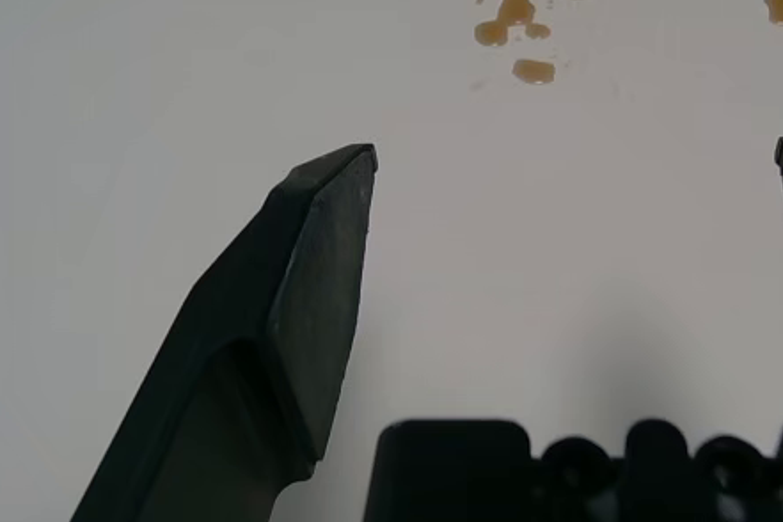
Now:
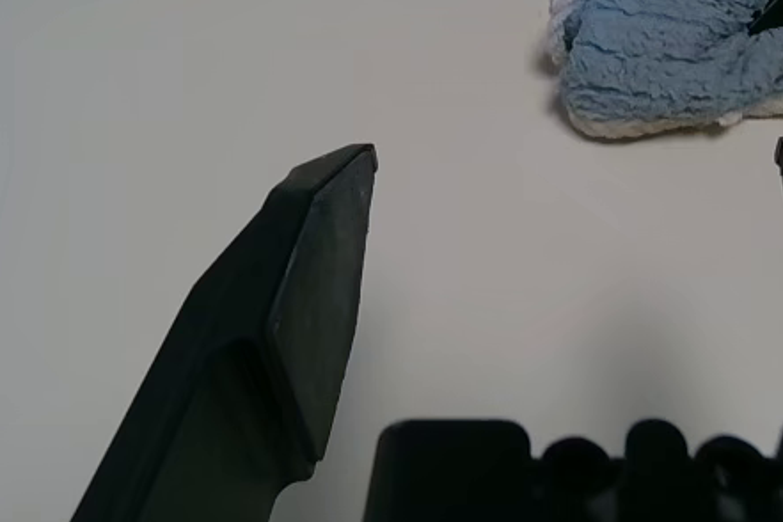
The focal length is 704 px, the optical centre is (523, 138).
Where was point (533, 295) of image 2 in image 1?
[518, 376]
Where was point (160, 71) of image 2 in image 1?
[101, 138]
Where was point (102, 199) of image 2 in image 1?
[29, 284]
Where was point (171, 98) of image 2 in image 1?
[113, 167]
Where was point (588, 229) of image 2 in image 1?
[573, 300]
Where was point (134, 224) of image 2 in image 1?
[66, 312]
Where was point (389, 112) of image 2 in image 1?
hidden
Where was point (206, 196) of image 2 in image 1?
[151, 276]
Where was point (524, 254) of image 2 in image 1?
[506, 331]
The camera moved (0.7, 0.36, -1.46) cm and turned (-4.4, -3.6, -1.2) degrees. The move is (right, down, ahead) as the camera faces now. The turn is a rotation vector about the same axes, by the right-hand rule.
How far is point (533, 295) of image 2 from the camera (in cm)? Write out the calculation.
Match in image 1: (518, 376)
Lens distortion: small
Without the rotation = (518, 376) rotated by (4.4, 3.6, 1.2) degrees = (558, 318)
Shift in x = 558 − 533 = 25 px
Pixels from centre = 558 − 523 = 35 px
Depth = (focal length × move right − pixels from centre × move ahead) ÷ shift = (704 × 0.7 − 35 × (-1.46)) ÷ 25 = (492.8 − (-51.1)) ÷ 25 = 543.9 ÷ 25 = 21.8 cm
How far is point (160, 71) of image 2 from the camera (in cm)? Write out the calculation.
Match in image 1: (101, 138)
Lens distortion: small
Without the rotation = (101, 138) rotated by (4.4, 3.6, 1.2) degrees = (158, 77)
Shift in y = 77 − 71 = 6 px, too small to triangulate
Depth ≈ 27.1 cm
